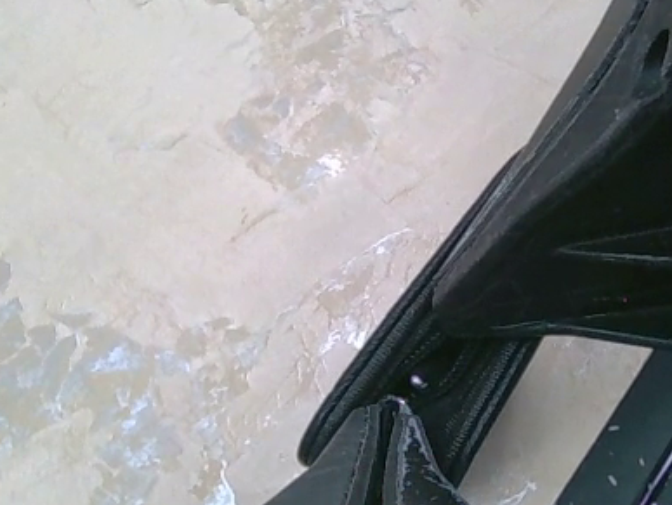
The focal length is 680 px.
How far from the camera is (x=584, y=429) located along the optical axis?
346mm

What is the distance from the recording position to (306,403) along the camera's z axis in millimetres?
368

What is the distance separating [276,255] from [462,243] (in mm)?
274

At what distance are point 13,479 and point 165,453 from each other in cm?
8.0

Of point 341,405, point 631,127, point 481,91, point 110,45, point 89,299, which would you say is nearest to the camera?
point 631,127

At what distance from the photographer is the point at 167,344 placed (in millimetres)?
391

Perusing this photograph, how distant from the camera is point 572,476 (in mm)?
339

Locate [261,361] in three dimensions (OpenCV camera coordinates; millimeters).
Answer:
(-41, 61, 381)

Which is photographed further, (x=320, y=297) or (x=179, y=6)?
(x=179, y=6)

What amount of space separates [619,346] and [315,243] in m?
0.186

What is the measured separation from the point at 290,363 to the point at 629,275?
27.7cm

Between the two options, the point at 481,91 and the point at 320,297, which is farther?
the point at 481,91

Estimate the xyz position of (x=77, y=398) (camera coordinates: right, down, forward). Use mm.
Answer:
(-140, 81, 383)

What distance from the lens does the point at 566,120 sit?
113 millimetres

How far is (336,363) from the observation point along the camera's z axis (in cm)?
37.7

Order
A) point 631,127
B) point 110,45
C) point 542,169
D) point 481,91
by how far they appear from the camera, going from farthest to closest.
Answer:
point 110,45 > point 481,91 > point 542,169 > point 631,127

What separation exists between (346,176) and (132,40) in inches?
7.12

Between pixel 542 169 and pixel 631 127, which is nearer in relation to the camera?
pixel 631 127

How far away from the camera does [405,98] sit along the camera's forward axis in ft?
1.479

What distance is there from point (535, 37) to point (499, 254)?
38.4 centimetres

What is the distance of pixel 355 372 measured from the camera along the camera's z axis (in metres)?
0.151

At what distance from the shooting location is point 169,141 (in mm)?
451

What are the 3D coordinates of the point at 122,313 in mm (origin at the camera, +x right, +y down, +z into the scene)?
(-121, 36, 402)
